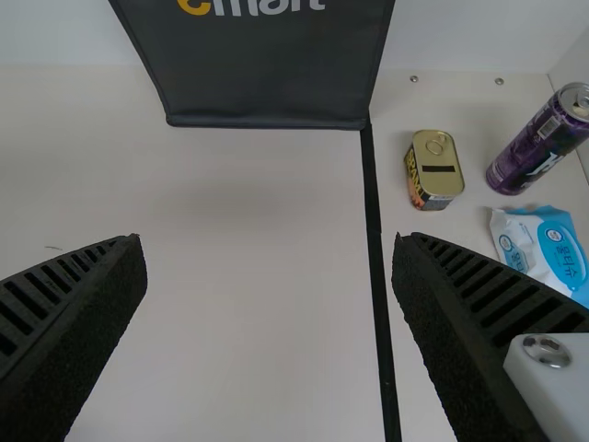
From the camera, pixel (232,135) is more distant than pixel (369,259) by 7.7 centimetres.
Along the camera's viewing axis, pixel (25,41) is 55.4 centimetres out.
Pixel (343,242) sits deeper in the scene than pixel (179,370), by 6.7 centimetres.
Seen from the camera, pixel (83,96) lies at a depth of 56.3 centimetres.
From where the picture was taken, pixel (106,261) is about 9.4 centimetres away.
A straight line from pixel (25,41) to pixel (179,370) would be 55.1 centimetres long.
